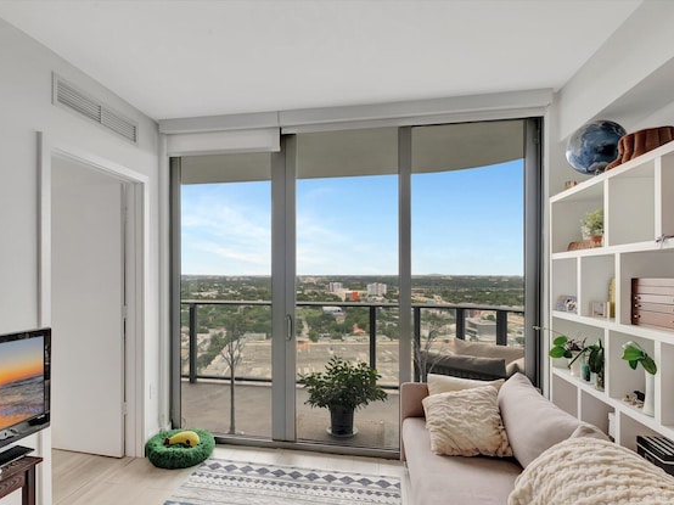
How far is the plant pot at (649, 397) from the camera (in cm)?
185.6
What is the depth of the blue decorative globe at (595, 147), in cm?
231.1
